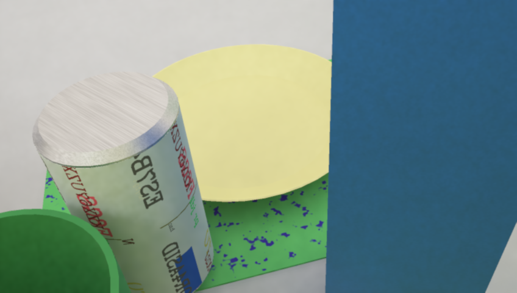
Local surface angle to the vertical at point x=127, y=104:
90 degrees
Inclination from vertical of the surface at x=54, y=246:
1 degree
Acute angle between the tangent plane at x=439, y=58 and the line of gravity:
0 degrees
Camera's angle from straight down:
48 degrees
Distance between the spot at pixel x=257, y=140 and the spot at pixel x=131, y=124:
17 centimeters
